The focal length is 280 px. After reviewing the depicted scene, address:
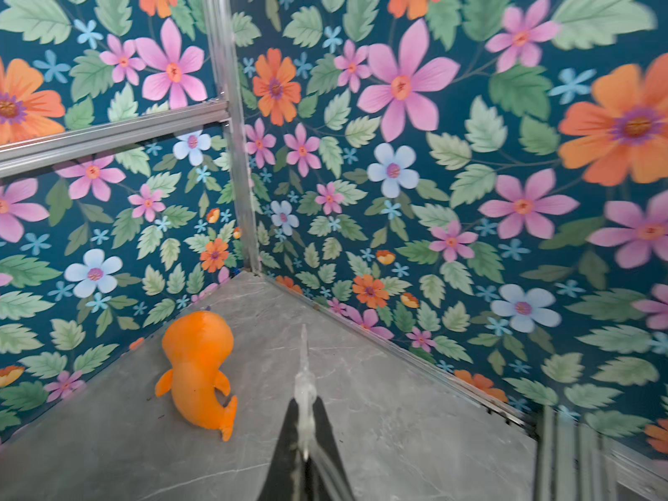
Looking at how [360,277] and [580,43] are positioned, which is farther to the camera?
[360,277]

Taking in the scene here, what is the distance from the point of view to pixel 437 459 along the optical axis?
46.0 cm

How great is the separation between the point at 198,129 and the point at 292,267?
0.378m

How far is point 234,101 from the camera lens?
0.571 metres

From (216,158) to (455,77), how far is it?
0.488m

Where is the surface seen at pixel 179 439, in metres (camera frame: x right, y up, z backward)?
(-0.259, -0.296, -0.445)

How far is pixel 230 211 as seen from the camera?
704mm

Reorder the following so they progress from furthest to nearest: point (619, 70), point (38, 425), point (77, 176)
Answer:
1. point (38, 425)
2. point (77, 176)
3. point (619, 70)

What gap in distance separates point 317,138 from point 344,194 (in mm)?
111

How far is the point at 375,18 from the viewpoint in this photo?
38.9cm

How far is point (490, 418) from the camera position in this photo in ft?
1.686

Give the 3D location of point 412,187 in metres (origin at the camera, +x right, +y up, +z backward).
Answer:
(0.127, 0.097, -0.476)

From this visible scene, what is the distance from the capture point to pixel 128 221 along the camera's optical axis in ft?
1.641

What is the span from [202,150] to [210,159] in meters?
0.027

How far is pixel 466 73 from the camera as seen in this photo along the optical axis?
369mm

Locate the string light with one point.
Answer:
(304, 381)

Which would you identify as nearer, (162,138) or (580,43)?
(580,43)

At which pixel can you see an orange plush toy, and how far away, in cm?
(199, 368), 47.5 cm

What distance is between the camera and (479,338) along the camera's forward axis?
545mm
